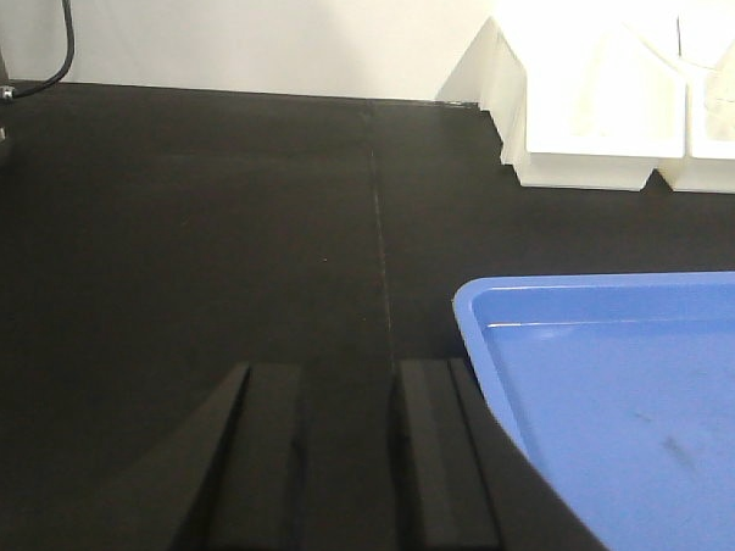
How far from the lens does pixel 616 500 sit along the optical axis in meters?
0.363

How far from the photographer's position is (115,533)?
0.066 metres

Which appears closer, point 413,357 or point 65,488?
point 65,488

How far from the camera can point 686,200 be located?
0.629 metres

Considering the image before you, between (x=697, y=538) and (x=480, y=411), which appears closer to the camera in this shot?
(x=480, y=411)

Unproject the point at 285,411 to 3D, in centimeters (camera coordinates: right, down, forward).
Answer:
(-1.3, 2.1, 9.5)

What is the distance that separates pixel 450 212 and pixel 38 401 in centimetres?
37.7

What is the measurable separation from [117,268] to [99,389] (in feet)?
0.399

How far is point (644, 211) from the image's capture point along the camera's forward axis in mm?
610

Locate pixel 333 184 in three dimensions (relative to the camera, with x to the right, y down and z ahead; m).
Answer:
(-0.035, -0.092, 0.610)

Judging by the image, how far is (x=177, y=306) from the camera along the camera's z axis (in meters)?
0.458

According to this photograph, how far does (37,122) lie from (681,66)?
682mm

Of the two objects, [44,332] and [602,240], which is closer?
[44,332]

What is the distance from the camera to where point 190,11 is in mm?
681

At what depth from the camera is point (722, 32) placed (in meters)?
0.741

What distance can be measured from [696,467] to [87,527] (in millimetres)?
400

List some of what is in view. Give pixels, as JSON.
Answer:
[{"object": "black cable", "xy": [68, 31]}]

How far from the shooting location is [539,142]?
57.8 centimetres
